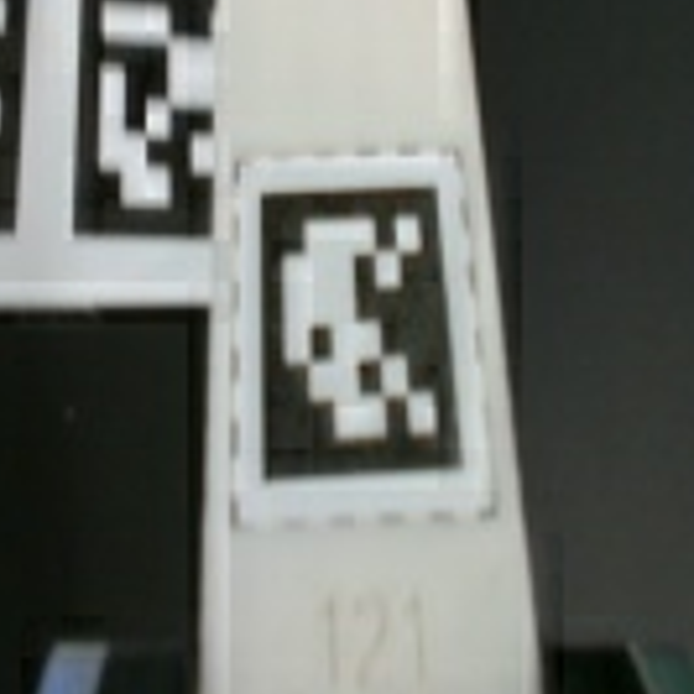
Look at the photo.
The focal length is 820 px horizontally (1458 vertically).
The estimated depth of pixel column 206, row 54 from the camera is 0.231m.
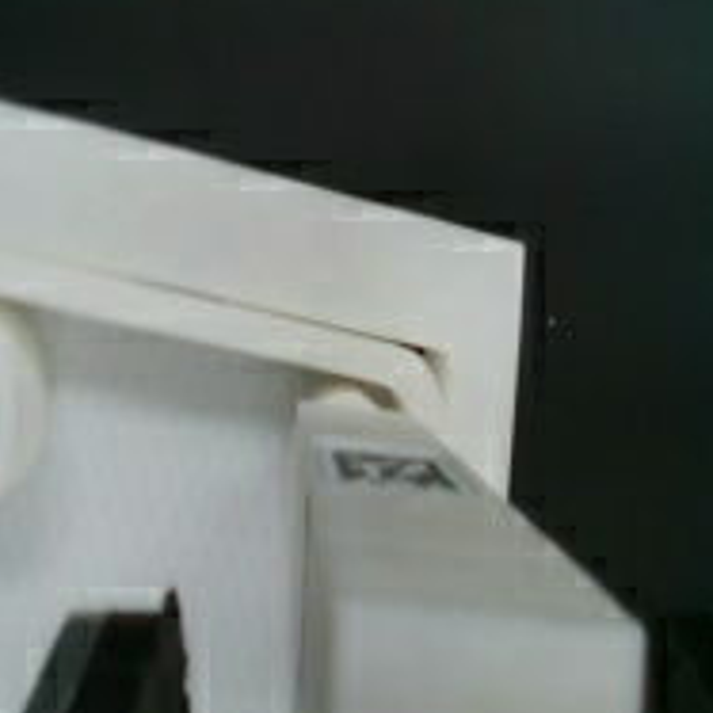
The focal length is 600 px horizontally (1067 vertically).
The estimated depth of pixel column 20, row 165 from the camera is 0.150m.
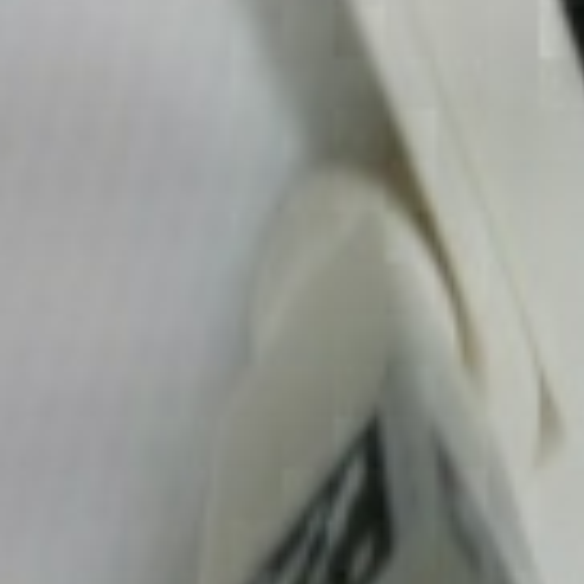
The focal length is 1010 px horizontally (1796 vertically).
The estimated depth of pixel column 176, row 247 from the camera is 0.183m.
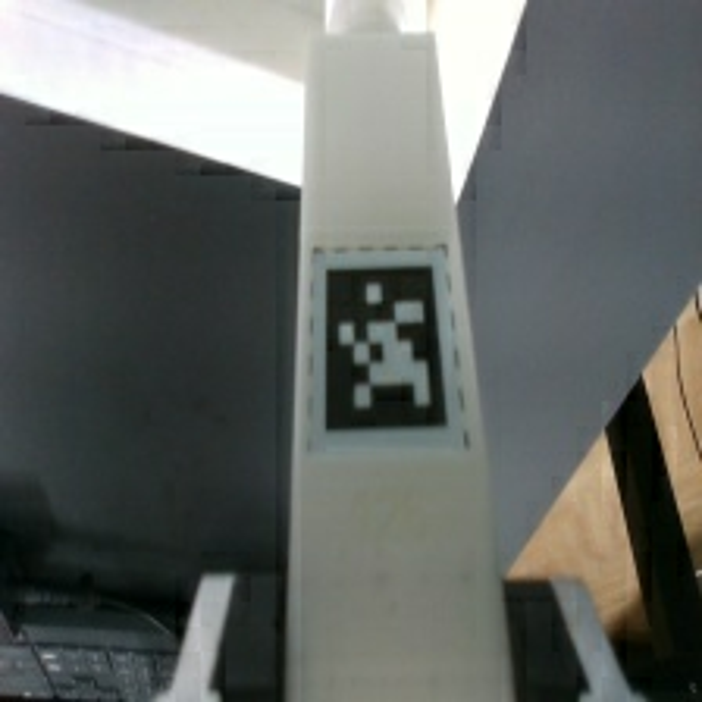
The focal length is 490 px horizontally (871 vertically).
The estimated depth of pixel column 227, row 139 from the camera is 0.183m.
